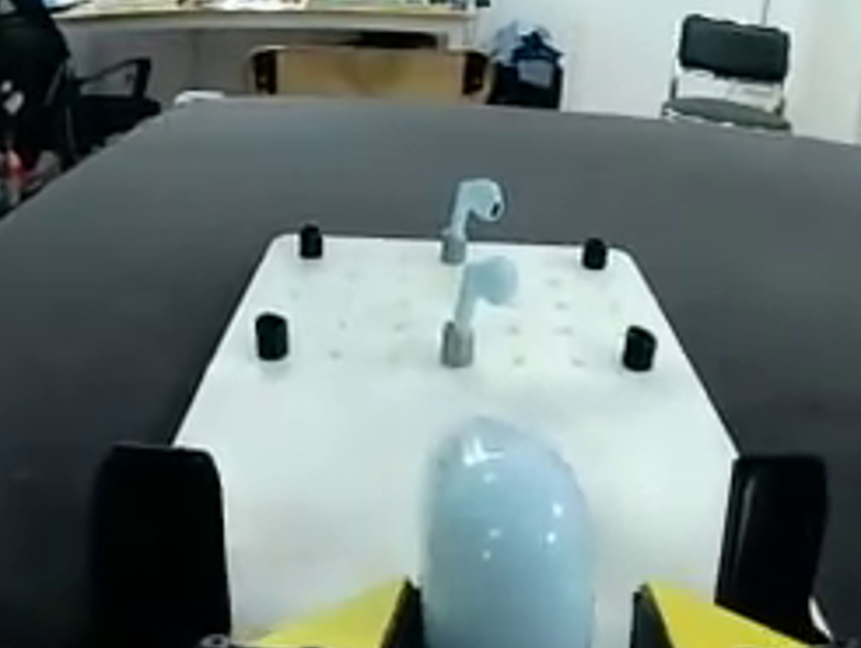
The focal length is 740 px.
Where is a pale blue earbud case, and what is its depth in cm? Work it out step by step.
Position in the image: (509, 548)
Endpoints: (421, 595), (593, 595)
Size in the image = 593 − 421 = 172 px
True size ≈ 2.4 cm
Depth = focal length × true size ÷ size in the image = 740 × 2.4 ÷ 172 = 10.3 cm
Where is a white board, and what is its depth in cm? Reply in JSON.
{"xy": [369, 373], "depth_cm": 23.0}
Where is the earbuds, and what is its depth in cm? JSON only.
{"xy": [463, 211], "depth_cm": 29.4}
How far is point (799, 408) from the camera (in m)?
0.243
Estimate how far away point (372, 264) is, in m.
0.305
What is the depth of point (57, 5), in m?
1.974
